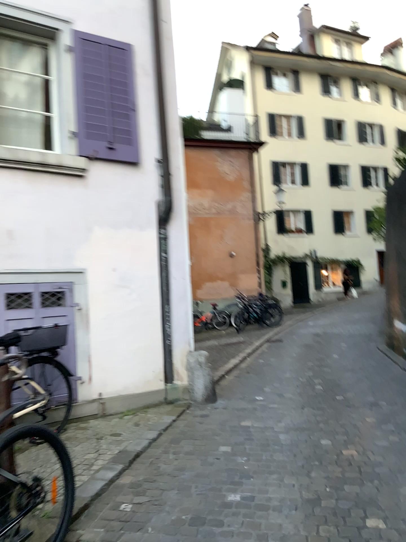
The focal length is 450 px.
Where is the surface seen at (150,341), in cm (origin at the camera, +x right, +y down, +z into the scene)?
(-56, 81, 482)

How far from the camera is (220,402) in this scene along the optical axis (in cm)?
468

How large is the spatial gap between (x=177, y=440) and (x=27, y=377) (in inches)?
54.0

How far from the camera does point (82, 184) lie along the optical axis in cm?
459

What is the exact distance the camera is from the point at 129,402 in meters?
4.54

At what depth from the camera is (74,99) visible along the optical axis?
4594mm

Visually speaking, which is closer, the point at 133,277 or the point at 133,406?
the point at 133,406

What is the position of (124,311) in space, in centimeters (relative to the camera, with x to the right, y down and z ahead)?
(-80, 48, 468)

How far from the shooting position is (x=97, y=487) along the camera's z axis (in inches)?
114

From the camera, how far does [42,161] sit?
4.34 meters

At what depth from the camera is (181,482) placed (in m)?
2.93

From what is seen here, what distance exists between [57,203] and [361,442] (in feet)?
11.3

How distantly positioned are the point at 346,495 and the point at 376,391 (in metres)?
2.40

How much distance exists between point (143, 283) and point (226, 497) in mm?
2566

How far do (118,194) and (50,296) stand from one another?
129cm

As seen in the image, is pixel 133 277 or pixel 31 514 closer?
pixel 31 514

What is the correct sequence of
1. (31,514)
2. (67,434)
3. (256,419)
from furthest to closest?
(256,419), (67,434), (31,514)

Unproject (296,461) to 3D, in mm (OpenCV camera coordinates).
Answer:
(664, 1386, 3188)

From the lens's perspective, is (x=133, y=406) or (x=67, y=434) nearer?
(x=67, y=434)

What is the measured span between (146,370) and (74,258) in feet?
4.55

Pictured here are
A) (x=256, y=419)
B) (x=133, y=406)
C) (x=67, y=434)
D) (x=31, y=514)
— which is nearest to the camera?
(x=31, y=514)

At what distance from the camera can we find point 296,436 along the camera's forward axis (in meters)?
3.68

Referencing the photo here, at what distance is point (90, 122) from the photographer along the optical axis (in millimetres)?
4668
